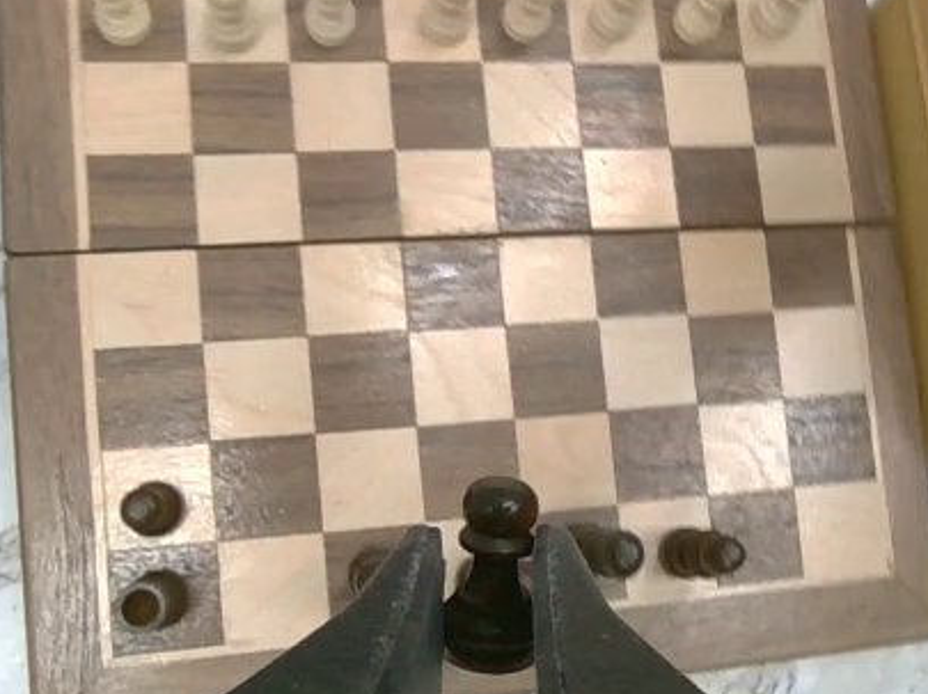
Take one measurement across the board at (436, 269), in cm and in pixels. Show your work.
Actual size ≈ 28.3 cm
Opposite edges: (9, 299), (887, 238)
Apparent size = √((887 − 9)² + (299 − 238)²) = 880 px
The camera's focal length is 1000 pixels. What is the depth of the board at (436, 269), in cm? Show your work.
Depth = focal length × actual size ÷ apparent size = 1000 × 28.3 ÷ 880 = 32.2 cm
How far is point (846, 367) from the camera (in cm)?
33.8
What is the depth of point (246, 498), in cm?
29.4
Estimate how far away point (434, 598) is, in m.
0.120
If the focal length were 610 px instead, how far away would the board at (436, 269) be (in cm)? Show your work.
Depth = focal length × actual size ÷ apparent size = 610 × 28.3 ÷ 880 = 19.6 cm
